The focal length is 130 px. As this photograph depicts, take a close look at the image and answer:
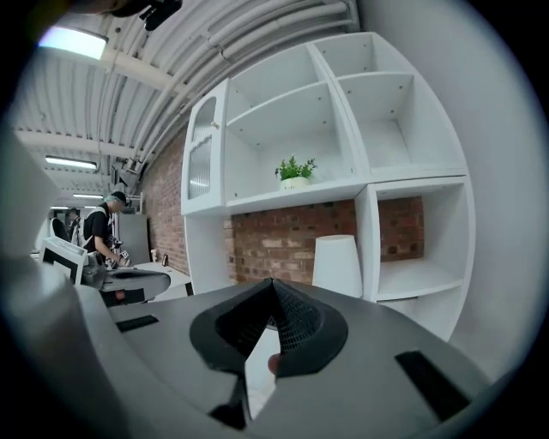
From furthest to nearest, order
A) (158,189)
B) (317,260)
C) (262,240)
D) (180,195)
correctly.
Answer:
1. (158,189)
2. (180,195)
3. (262,240)
4. (317,260)

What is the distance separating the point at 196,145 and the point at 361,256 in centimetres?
78.3

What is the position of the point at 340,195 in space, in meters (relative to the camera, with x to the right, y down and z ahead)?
(0.200, -0.067, 0.362)

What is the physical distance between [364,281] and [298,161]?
0.515 metres

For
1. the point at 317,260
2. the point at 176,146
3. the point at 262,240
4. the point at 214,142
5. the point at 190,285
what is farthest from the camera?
the point at 176,146

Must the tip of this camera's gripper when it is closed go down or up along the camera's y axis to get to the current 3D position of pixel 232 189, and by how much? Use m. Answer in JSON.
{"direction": "up", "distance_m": 0.153}

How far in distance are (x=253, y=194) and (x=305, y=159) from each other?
0.902 ft

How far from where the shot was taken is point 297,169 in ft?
1.516

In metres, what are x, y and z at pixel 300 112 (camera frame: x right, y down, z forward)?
(0.098, -0.380, 0.390)

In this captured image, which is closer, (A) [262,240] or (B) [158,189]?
(A) [262,240]

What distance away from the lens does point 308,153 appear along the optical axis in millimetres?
522

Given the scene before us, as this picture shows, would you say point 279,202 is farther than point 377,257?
Yes

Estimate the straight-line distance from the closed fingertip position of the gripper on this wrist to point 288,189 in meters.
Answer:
0.245

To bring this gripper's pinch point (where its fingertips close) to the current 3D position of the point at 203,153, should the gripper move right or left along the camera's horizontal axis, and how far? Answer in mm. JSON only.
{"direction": "left", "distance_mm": 284}

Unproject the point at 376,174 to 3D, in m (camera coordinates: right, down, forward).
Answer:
(0.216, -0.091, 0.224)

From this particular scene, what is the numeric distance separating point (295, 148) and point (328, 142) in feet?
0.492

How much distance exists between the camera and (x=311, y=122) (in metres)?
0.440

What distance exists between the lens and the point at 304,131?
500 mm

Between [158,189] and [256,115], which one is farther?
[158,189]

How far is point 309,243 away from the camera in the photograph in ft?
1.940

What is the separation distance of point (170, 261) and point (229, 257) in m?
1.184

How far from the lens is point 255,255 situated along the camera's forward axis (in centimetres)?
73.2

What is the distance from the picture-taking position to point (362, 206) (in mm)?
314

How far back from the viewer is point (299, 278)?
610mm

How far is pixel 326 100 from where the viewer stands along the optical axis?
1.073 ft

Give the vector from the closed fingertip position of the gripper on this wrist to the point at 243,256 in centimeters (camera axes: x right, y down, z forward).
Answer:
(-18.2, 19.1, 66.8)

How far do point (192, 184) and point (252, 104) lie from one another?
0.572 metres
